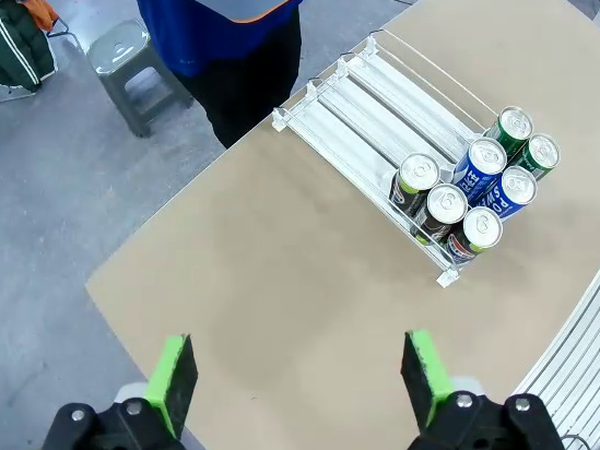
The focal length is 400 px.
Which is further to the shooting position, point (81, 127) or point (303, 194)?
point (81, 127)

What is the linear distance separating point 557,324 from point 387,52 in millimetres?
554

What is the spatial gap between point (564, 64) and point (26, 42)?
223.6cm

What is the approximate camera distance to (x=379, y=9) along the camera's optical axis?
71.67 inches

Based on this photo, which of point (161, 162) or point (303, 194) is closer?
point (303, 194)

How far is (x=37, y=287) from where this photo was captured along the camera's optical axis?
153.7cm

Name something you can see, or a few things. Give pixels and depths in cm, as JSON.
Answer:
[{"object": "grey stool", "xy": [129, 62], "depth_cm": 131.7}, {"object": "dispenser", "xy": [331, 129], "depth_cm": 62.4}]

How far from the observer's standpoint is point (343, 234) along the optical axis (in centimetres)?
58.2

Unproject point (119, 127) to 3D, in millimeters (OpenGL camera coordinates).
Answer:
(-874, 471, -1727)

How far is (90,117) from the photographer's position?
1762mm

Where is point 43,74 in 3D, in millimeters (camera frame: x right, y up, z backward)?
(-1448, 840, -1766)

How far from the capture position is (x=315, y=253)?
57.8 cm

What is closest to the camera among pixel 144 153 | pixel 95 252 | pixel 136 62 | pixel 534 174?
pixel 534 174

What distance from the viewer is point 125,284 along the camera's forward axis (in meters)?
0.590

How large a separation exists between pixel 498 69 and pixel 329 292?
519 millimetres

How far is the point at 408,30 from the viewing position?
0.674m

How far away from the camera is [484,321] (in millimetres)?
529

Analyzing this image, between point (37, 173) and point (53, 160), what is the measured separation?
0.114 m
